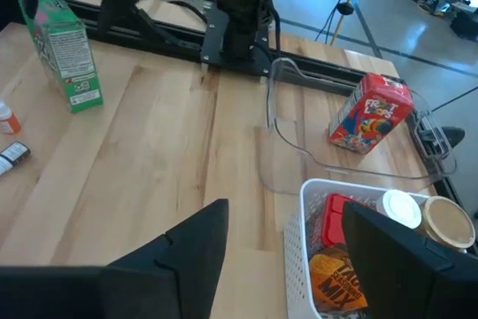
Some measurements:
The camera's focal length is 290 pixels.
Should someone behind the camera, looking the same way, grab the white-lidded jar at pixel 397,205 with their right or left hand to avoid reaching across their body? -> Right
From the wrist camera's view, if the gripper slides right, is it moving toward or away from the white-lidded jar? -> Toward
Which way should the white bin at pixel 318,189 slide to get farther from the centre of the photo, right or left? -> Right
